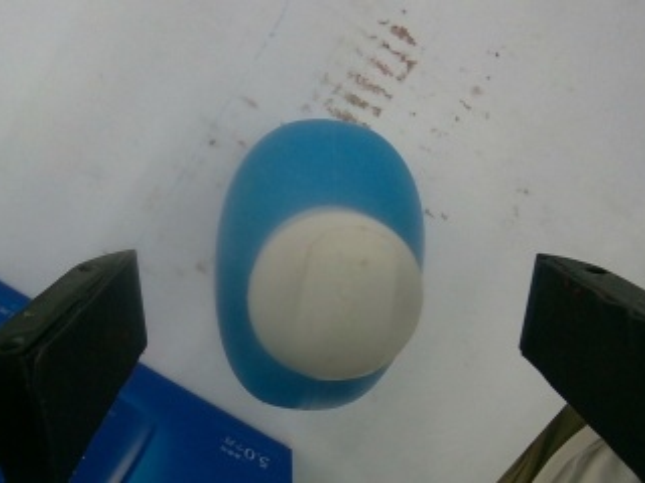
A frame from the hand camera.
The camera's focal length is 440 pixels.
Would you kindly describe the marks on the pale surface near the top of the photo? There are reddish-brown smudges and specks, some of them forming a row of short stripes.
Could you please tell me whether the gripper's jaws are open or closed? Open, with jaws apart
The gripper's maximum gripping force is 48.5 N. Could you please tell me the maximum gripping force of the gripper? The gripper's maximum gripping force is 48.5 N.
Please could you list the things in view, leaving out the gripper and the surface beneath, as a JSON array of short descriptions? ["blue rounded object with a round white top", "blue item with pale printing", "partly visible brown and off-white item"]
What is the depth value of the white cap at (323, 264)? 7.3 centimeters
